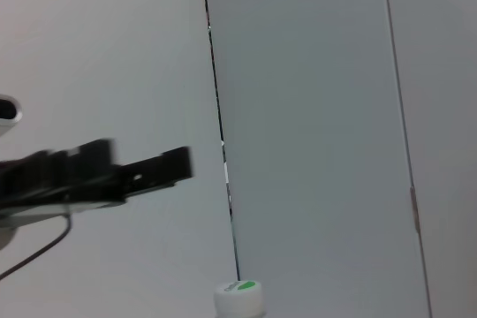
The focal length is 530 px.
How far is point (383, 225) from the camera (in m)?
0.601
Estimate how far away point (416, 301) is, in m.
0.571
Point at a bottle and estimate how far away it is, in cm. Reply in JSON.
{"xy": [238, 299], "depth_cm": 33.5}
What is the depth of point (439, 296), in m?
0.544
